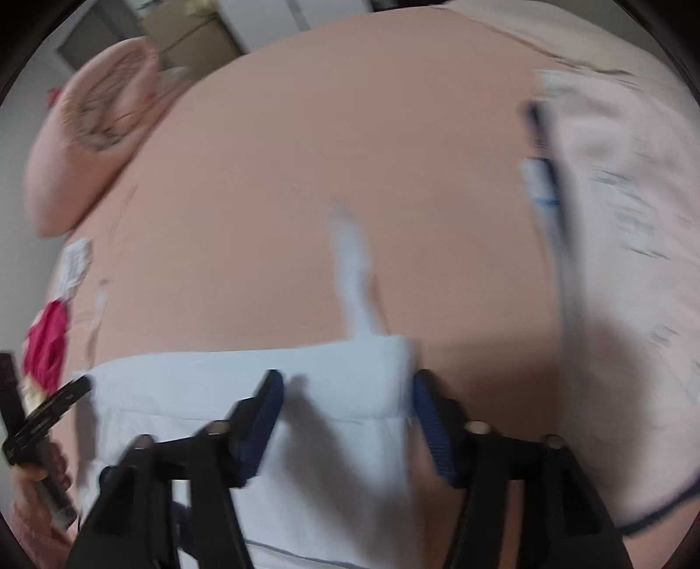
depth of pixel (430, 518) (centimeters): 10
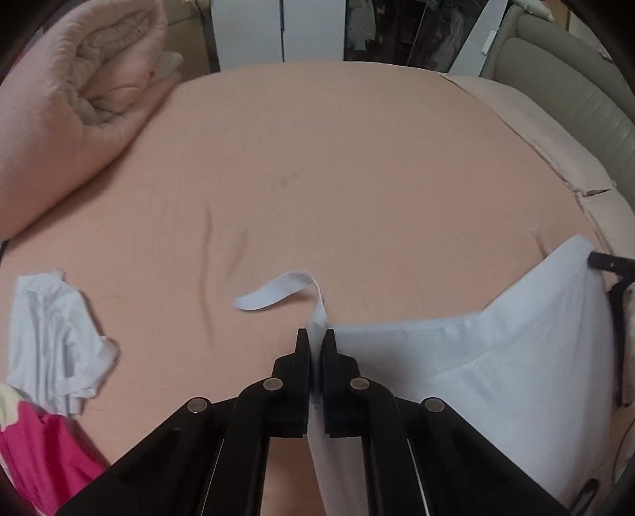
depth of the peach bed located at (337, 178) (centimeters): 24
